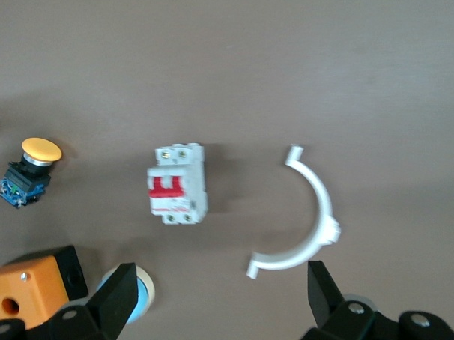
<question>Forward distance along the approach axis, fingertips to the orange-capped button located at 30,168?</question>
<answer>16 centimetres more.</answer>
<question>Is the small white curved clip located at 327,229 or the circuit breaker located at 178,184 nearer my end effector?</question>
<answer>The circuit breaker is nearest.</answer>
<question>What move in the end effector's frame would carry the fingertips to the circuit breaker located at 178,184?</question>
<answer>Move 4 centimetres left, 3 centimetres up and 10 centimetres forward.</answer>
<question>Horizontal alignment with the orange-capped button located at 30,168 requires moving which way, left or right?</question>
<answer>The answer is left.</answer>
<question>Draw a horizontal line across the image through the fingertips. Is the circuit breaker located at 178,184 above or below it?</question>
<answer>In the image, the circuit breaker located at 178,184 is above the fingertips.</answer>
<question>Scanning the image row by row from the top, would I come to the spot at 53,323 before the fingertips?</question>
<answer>No.</answer>
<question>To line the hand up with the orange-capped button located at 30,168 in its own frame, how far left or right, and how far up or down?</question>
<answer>Go 22 centimetres left and 3 centimetres up.</answer>
